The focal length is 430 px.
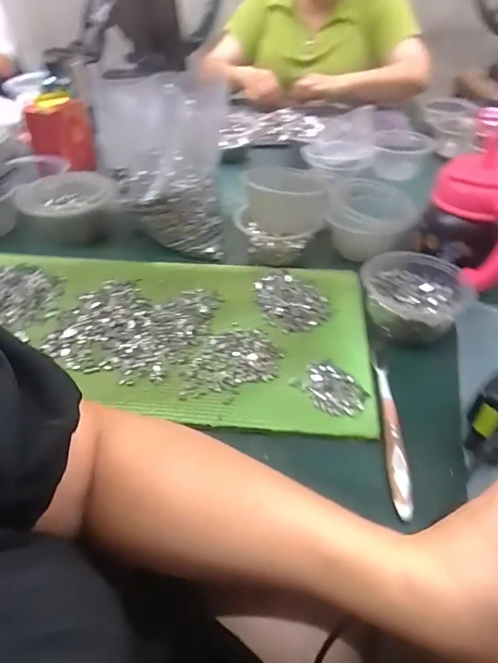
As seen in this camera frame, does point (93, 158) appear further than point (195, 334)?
Yes

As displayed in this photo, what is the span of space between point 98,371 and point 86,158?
2.107 feet

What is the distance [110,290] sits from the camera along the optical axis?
547 millimetres

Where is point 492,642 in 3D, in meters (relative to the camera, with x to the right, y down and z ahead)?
(0.108, 0.138, 0.193)

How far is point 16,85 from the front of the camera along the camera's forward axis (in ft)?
3.826

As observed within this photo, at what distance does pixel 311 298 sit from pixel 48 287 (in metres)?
0.334

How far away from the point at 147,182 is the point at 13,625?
20.82 inches

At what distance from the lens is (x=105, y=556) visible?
0.244 metres

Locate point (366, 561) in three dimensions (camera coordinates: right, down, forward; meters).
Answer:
(0.060, 0.117, 0.221)

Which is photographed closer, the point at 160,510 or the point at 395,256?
the point at 160,510

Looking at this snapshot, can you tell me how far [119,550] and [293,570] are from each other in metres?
0.097

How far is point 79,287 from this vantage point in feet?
1.914

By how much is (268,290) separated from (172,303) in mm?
118

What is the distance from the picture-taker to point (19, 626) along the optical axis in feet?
0.543

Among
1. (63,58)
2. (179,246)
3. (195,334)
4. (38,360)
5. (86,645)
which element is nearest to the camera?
(86,645)

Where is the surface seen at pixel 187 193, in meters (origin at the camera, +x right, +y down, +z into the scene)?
(-0.082, -0.184, 0.578)

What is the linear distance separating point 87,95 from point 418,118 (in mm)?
805

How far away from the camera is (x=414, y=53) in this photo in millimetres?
1157

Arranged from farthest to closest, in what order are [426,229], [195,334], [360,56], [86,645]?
[360,56] → [426,229] → [195,334] → [86,645]

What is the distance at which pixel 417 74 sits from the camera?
1158 mm

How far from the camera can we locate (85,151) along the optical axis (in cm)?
89.2

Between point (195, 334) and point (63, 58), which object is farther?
point (63, 58)

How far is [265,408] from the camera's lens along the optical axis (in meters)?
0.407
